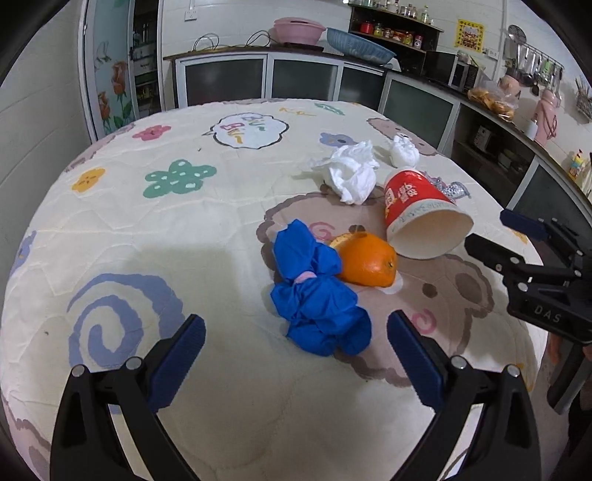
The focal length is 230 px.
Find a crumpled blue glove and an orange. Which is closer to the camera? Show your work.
Crumpled blue glove: at (318, 300), depth ≈ 12.6 cm
Orange: at (368, 261), depth ≈ 15.5 cm
Depths: 12.6 < 15.5
Closer: crumpled blue glove
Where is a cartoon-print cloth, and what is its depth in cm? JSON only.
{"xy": [148, 229], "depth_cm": 17.5}
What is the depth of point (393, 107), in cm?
124.2
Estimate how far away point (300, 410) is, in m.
0.103
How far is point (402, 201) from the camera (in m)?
0.185
